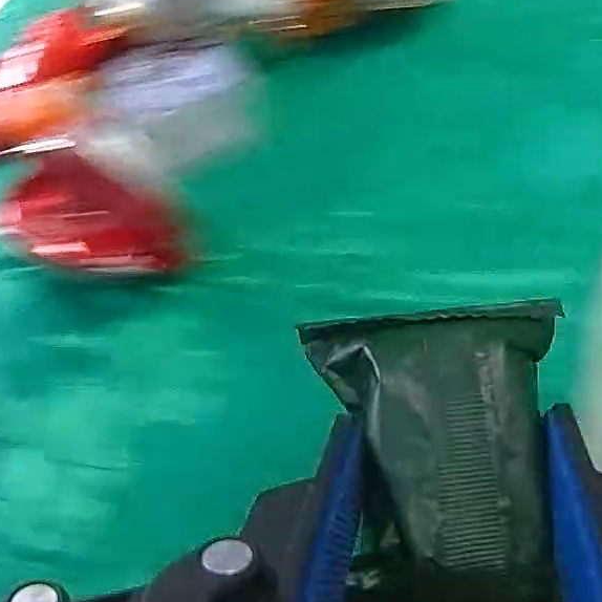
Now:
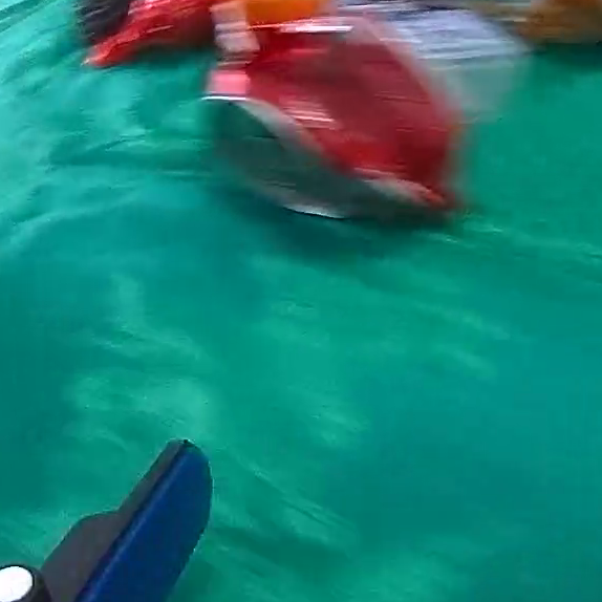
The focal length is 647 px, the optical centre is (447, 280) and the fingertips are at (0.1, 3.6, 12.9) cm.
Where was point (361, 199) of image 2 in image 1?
[115, 276]
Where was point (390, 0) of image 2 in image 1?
[163, 54]
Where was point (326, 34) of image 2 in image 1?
[59, 150]
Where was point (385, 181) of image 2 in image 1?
[117, 265]
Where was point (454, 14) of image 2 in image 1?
[208, 54]
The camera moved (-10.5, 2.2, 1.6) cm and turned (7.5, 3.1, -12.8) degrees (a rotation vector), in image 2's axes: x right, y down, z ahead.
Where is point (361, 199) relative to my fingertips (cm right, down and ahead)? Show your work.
Same point in image 1: (115, 276)
Lens distortion: too large to triangulate
Depth ≈ 19.2 cm
Right of the camera = (x - centre x) * depth / focal length = (361 - 447) * 19.2 / 647 = -2.6 cm
Down from the camera = (y - centre y) * depth / focal length = (199 - 280) * 19.2 / 647 = -2.4 cm
Offset = (right, down, depth) - fingertips = (-2.6, -2.4, 19.2) - (0.1, 3.6, 12.9) = (-2.7, -6.0, 6.3) cm
Between the fingers? no
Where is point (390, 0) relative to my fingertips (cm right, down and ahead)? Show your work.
Same point in image 1: (163, 54)
Lens distortion: too large to triangulate
Depth ≈ 27.1 cm
Right of the camera ≈ -2.6 cm
Down from the camera ≈ -12.6 cm
Offset = (right, down, depth) - fingertips = (-2.6, -12.6, 27.1) - (0.1, 3.6, 12.9) = (-2.7, -16.2, 14.2) cm
Between the fingers? no
